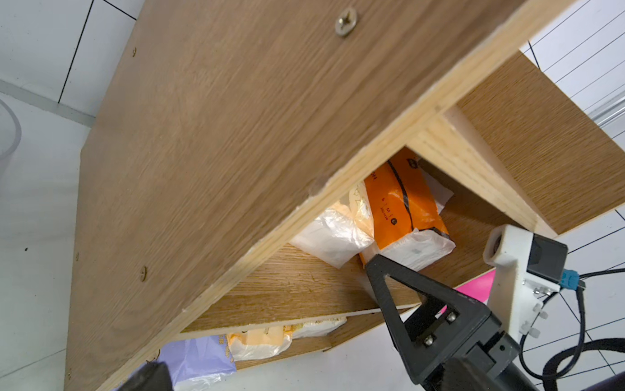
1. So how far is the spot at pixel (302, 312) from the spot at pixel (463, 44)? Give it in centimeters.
about 19.4 centimeters
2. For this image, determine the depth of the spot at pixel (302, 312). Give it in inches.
about 8.7 inches
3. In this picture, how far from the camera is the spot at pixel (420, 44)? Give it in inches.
about 3.0 inches
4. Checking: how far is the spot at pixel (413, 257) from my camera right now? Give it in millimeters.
about 288 millimeters
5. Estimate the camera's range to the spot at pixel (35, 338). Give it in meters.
about 0.232 meters
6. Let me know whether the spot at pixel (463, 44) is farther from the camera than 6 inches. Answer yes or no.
no
